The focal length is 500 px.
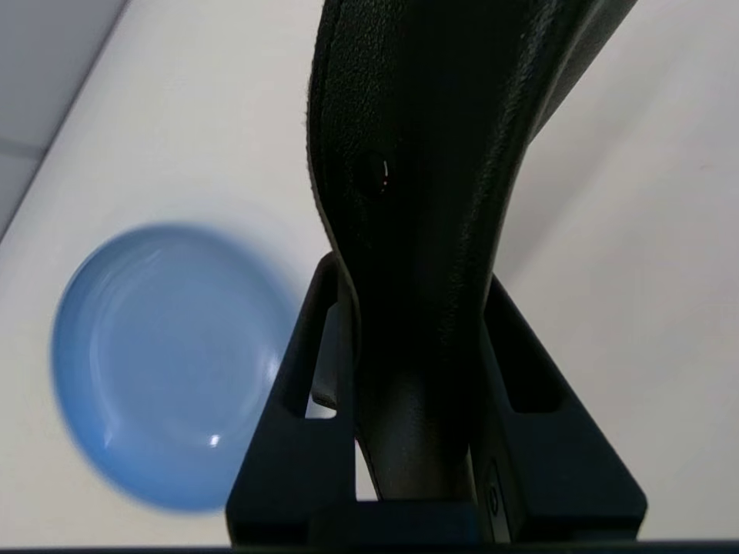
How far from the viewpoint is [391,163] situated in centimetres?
7.7

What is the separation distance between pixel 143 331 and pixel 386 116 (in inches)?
13.25

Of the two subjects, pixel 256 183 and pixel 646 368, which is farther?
pixel 256 183

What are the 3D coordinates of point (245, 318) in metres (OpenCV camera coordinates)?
(-0.085, 0.029, 0.341)

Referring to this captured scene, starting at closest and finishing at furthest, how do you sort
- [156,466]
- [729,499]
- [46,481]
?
[729,499] < [156,466] < [46,481]

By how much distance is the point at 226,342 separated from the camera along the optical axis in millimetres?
346

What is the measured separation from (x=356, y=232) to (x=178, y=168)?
310 millimetres

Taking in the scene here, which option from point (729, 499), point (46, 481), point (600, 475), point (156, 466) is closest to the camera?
point (600, 475)

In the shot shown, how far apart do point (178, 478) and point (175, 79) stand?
0.29 m

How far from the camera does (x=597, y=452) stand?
0.07m

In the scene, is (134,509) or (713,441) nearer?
(713,441)

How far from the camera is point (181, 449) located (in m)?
0.36

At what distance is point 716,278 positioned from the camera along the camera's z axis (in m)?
0.28

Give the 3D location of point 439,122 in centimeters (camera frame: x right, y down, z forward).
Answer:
(1.0, -2.3, 7.3)

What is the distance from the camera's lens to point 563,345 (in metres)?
0.30

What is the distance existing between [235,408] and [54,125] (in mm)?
255

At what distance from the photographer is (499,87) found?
2.69 inches

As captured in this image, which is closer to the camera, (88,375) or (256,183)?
(256,183)

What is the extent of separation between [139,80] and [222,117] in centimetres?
7.3

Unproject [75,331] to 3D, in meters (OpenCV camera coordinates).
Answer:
(-0.217, 0.040, 0.363)

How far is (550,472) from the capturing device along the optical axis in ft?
0.21

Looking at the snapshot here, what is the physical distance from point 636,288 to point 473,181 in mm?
259

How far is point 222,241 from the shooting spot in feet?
1.12
